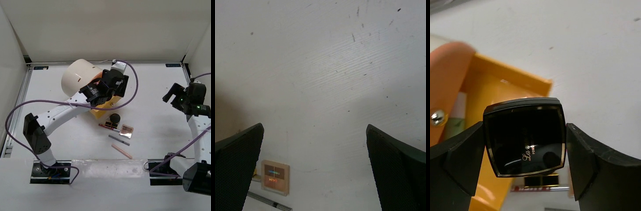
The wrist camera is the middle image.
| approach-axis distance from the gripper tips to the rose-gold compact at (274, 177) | 39 millimetres |
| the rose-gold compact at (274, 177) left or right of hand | Left |
